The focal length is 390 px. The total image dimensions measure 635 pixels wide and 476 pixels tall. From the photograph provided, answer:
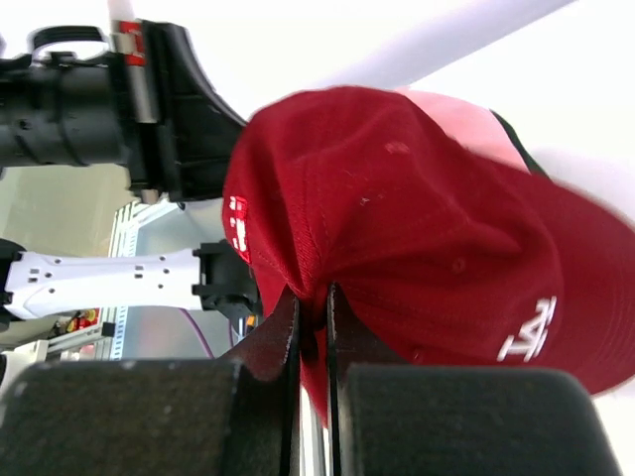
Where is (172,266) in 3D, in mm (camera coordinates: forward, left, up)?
(460, 171, -35)

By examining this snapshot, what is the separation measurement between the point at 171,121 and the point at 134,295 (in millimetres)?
272

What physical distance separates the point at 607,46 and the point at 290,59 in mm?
386

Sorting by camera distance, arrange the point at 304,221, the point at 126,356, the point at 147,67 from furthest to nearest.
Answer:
the point at 126,356 > the point at 147,67 > the point at 304,221

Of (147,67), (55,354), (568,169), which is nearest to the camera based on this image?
(147,67)

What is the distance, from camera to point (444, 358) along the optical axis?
152mm

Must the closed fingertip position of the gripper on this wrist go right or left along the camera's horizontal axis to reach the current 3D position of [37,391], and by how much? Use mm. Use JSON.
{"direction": "left", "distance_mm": 23}

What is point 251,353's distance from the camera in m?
0.079

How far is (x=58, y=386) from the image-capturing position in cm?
3.4

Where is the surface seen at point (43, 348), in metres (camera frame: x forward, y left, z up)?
(0.945, 0.667, -0.274)

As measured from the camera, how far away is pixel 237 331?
0.597 meters

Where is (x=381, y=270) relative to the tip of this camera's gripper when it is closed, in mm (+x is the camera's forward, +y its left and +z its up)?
(1, -26, 4)

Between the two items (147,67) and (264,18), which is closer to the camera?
(147,67)

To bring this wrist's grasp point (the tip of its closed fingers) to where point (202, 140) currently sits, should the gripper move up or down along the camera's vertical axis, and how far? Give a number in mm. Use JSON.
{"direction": "up", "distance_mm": 81}

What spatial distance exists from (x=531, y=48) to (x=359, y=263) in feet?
1.560

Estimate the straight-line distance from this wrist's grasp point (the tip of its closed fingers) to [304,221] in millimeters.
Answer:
26

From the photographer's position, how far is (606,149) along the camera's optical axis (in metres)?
0.391

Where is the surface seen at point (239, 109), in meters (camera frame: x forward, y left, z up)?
(0.642, 0.127, 0.210)

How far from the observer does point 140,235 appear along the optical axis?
2.934 ft

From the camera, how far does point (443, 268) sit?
16.0cm

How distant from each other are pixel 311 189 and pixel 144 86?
0.512 ft

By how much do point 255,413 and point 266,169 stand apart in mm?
119

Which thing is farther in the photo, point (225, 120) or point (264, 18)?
point (264, 18)

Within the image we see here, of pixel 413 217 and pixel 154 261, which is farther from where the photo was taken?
pixel 154 261

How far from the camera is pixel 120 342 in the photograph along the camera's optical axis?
0.808 m

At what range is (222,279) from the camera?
18.34 inches

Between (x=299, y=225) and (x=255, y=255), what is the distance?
25 millimetres
